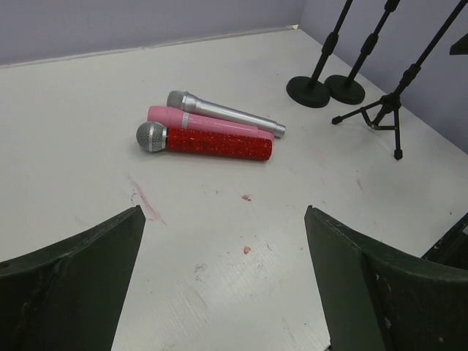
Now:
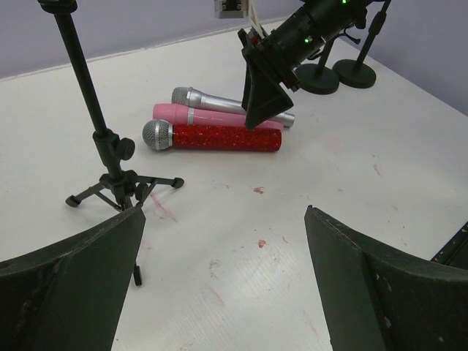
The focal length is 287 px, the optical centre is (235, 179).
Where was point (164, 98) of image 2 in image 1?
[159, 100]
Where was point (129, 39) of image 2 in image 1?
[127, 37]
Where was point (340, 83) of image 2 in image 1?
[331, 98]
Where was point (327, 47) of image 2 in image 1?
[321, 61]
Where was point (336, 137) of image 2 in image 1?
[324, 151]
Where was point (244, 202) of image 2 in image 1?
[232, 208]
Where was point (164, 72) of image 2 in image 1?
[160, 74]
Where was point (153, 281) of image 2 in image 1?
[139, 282]
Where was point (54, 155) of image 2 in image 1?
[45, 149]
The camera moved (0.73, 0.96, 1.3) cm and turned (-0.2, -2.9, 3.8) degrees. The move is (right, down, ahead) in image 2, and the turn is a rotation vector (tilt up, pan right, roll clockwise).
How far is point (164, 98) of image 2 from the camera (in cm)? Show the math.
In image 1: (159, 100)
Lens distortion: small
Without the rotation = (159, 100) rotated by (0.2, 2.9, -3.8) degrees = (169, 105)
Disparity in y = 105 − 98 = 7 px, too small to triangulate
Depth ≈ 57.8 cm
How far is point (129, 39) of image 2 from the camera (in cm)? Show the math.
In image 1: (127, 37)
Lens distortion: small
Without the rotation = (127, 37) rotated by (0.2, 2.9, -3.8) degrees = (134, 45)
Disparity in y = 45 − 39 = 6 px, too small to triangulate
Depth ≈ 66.8 cm
